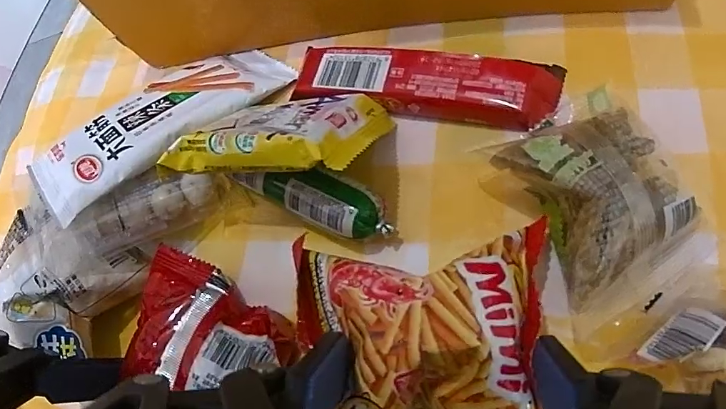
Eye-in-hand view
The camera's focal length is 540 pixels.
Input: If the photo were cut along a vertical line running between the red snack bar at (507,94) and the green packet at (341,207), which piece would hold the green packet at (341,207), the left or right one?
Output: left
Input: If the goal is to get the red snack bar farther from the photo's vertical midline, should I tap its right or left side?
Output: left
